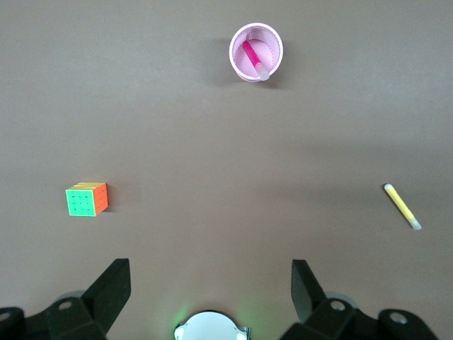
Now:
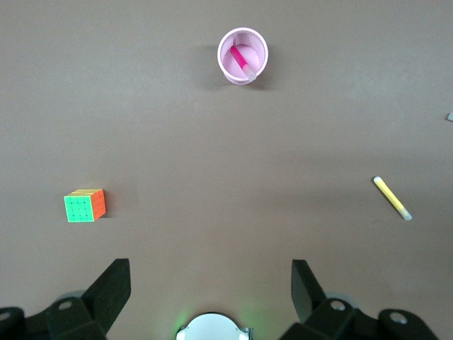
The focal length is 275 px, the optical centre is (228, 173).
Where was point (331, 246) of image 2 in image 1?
[336, 251]
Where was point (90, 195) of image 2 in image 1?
[92, 189]
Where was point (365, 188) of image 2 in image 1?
[375, 195]
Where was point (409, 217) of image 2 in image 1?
[418, 227]
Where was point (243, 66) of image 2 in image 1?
[255, 64]
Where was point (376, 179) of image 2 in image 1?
[387, 187]
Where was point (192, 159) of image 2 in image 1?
[198, 156]
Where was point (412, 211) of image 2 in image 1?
[422, 221]
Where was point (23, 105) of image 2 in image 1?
[26, 93]
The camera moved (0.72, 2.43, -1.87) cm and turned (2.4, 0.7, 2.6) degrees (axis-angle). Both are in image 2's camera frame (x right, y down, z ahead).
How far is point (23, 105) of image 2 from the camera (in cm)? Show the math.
Match in image 1: (26, 93)
Lens distortion: small
Corrected for the turn = (26, 93) rotated by (-2.4, -0.7, -2.6) degrees = (20, 114)
Disparity in y = 114 - 105 = 9 px, too small to triangulate
Depth ≈ 60.5 cm
